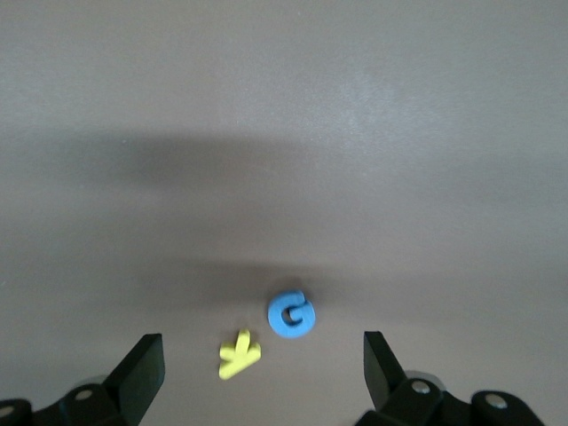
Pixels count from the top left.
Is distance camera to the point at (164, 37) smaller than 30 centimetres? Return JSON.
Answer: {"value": true}
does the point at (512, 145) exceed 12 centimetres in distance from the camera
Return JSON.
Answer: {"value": true}
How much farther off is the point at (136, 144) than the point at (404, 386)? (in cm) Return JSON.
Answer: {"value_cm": 10.7}
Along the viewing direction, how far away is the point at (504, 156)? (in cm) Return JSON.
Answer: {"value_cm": 22.1}
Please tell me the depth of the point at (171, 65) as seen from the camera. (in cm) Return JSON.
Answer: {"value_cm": 20.3}
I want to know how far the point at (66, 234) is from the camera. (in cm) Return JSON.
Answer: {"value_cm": 22.3}
